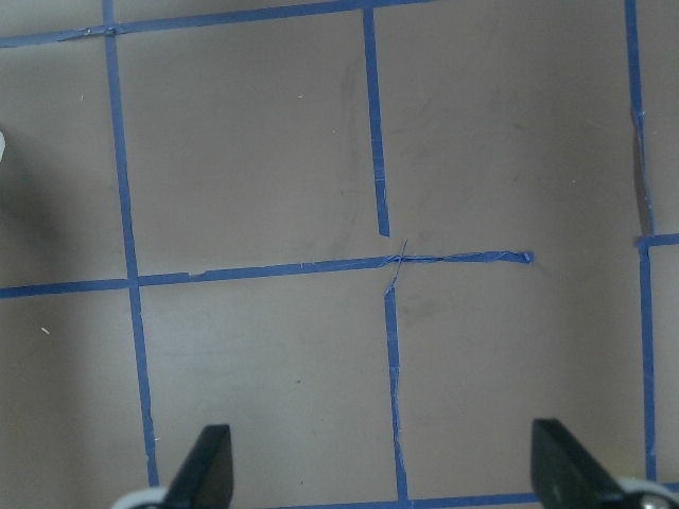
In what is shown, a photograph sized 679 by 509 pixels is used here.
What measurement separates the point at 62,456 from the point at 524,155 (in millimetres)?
542

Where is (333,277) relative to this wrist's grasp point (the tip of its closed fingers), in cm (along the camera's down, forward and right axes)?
(-3.8, 31.2, -1.9)

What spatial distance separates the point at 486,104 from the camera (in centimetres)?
45.5

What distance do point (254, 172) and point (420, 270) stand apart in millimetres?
184

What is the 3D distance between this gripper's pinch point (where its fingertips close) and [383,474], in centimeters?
36.1

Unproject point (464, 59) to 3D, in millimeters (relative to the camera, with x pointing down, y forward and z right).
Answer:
(-181, 453, 113)

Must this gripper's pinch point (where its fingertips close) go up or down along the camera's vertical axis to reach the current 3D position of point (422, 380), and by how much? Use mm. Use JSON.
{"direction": "down", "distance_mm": 62}

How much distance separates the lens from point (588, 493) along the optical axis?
0.11 metres

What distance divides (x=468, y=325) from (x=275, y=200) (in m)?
0.22

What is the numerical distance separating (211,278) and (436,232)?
0.722 feet

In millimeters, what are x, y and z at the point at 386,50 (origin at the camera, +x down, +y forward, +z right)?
(-190, 455, 42)

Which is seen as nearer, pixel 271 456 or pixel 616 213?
pixel 616 213

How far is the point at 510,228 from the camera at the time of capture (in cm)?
46.2

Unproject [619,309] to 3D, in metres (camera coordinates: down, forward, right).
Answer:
(0.050, 0.464, 0.262)

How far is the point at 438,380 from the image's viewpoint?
1.560 ft

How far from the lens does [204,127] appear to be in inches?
18.37

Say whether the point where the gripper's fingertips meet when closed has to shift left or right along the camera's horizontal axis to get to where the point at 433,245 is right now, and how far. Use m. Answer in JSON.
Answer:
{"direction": "right", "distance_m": 0.075}

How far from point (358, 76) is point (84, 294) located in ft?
1.11

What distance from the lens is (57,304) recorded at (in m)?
0.48

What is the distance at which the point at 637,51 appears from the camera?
44.6 centimetres

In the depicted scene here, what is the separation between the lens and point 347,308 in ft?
1.55

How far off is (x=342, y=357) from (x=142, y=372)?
19.7cm

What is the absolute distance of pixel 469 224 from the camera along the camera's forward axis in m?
0.46
